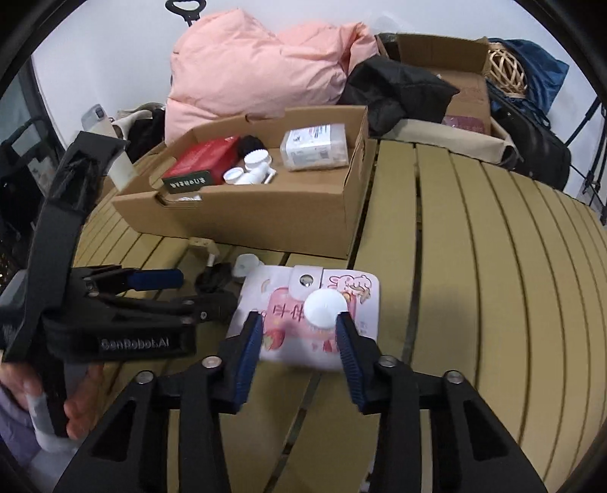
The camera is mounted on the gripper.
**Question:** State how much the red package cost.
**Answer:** can't tell from the photo

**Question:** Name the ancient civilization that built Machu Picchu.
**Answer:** the Inca

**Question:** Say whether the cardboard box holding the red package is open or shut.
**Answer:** open

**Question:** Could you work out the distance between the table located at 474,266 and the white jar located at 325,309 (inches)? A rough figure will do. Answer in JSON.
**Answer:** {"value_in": 6}

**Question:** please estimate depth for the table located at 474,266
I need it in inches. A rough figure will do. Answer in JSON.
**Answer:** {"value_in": 7}

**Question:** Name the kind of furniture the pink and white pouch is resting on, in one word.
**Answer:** table

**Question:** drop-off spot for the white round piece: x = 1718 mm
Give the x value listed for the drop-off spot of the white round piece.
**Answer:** 1718 mm

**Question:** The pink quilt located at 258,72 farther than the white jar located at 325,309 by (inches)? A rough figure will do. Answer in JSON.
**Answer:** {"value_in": 6}

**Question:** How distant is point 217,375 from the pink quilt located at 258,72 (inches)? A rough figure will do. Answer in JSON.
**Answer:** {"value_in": 16}

